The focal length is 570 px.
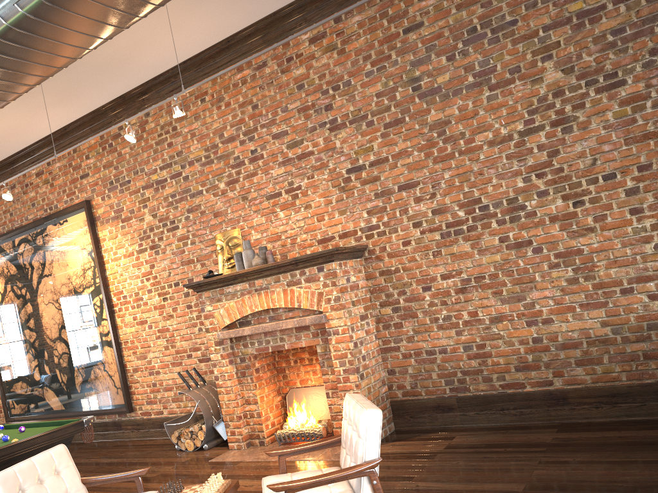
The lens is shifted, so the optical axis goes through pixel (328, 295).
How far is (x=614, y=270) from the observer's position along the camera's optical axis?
15.1ft

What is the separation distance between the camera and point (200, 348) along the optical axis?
7.11m

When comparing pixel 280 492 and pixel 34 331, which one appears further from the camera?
pixel 34 331

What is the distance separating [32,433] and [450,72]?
495 cm

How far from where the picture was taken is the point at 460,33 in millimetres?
5021

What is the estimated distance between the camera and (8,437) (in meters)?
4.93

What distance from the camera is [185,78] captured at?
6660 mm

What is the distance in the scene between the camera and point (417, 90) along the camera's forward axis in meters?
5.28

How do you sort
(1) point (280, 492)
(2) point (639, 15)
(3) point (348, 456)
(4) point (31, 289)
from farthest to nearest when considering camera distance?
1. (4) point (31, 289)
2. (2) point (639, 15)
3. (3) point (348, 456)
4. (1) point (280, 492)

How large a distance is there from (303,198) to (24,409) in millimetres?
6382

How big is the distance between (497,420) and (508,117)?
2696 millimetres

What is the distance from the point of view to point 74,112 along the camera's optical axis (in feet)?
23.9

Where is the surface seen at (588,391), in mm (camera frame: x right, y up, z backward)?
(2187, -815, -4794)

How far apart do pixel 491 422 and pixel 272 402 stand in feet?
7.82

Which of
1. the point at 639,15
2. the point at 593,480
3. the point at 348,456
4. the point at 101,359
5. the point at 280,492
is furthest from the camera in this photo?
the point at 101,359

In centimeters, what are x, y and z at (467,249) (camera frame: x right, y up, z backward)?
(127, 42, -521)

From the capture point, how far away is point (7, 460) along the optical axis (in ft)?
14.9

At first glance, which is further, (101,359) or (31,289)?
(31,289)

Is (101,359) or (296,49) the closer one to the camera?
(296,49)

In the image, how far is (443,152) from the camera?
5222 millimetres

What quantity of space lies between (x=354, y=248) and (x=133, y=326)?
3748 millimetres

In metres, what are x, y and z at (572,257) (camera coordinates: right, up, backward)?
(2.03, 0.32, -4.75)

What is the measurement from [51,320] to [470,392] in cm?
643
